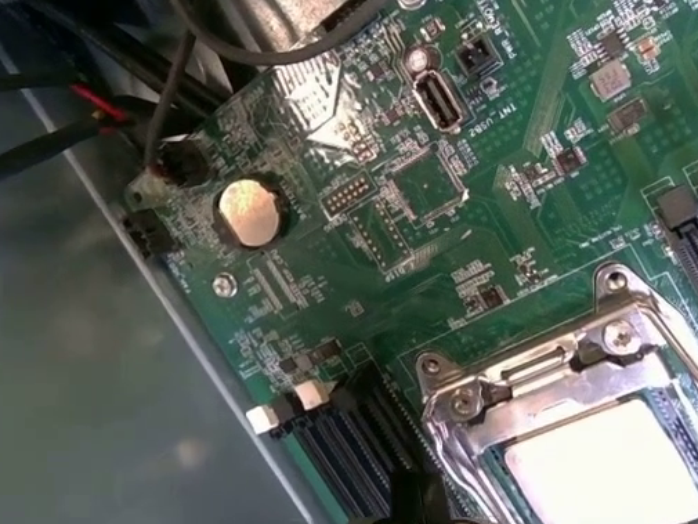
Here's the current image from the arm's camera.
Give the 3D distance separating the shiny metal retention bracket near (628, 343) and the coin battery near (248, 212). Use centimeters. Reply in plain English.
Looks like 11.0 cm.
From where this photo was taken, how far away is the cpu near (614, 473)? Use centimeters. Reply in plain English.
Maybe 14.0 cm.
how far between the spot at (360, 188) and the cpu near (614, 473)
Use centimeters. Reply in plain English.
I get 10.4 cm.
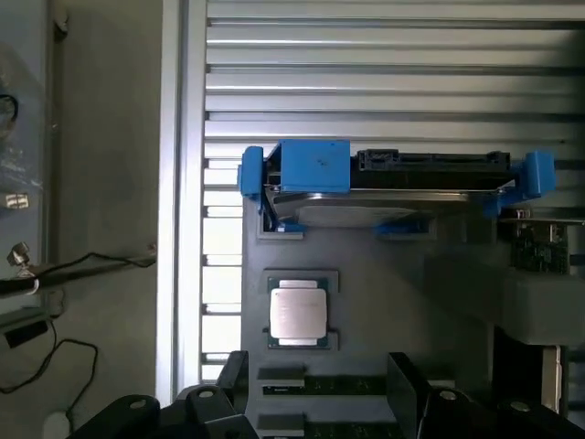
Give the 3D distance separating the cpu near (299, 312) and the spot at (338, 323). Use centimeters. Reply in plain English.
Looks like 3.6 cm.
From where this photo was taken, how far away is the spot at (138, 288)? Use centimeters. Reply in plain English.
Maybe 108.6 cm.
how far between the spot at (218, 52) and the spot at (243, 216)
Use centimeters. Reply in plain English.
I get 13.9 cm.
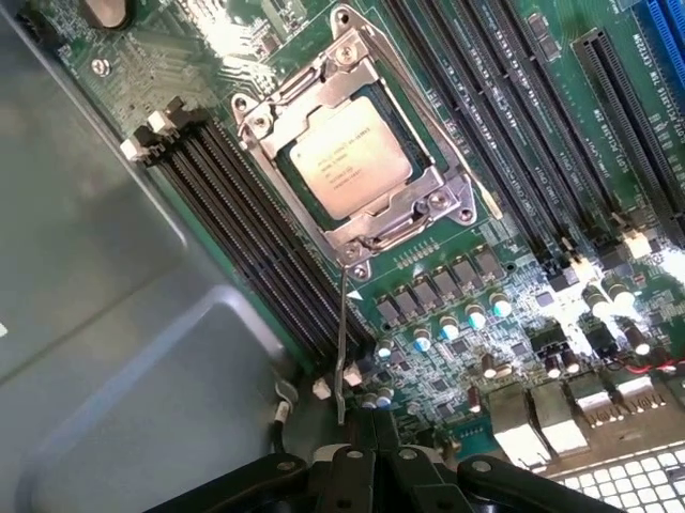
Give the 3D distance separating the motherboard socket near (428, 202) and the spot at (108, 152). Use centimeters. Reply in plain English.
Looks like 15.2 cm.
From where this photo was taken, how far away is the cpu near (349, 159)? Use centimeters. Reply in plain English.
Maybe 17.8 cm.
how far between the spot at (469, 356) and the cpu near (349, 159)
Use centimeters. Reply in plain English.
I get 11.6 cm.
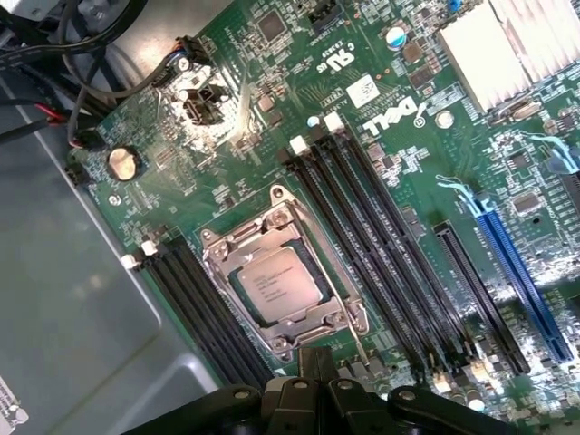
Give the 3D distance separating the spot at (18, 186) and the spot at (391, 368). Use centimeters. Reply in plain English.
Looks like 24.7 cm.
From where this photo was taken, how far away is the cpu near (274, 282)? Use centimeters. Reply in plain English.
Maybe 21.2 cm.
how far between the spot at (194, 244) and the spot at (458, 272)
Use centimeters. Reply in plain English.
I get 15.7 cm.
